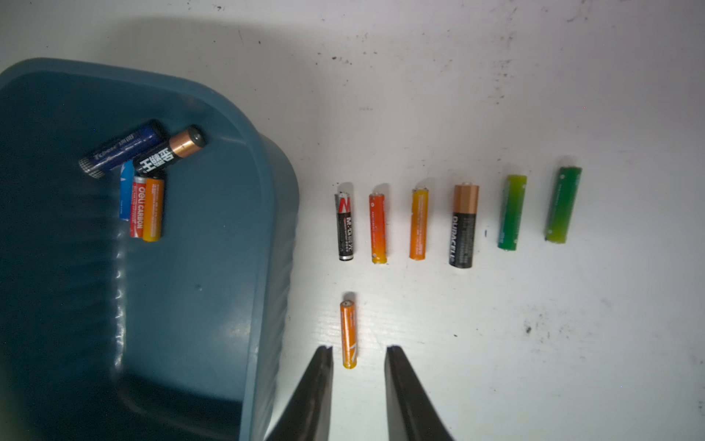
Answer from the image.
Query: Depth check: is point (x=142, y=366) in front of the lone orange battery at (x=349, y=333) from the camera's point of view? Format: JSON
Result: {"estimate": false}
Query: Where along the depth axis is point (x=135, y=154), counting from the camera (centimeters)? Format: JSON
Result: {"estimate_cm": 17.0}
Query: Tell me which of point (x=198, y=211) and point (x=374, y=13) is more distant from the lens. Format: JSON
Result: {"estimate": "point (x=198, y=211)"}
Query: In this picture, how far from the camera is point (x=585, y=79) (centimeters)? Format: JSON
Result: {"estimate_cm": 14.4}
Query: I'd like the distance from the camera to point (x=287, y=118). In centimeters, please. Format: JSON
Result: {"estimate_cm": 16.7}
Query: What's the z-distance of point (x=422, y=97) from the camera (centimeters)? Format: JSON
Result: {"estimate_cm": 15.6}
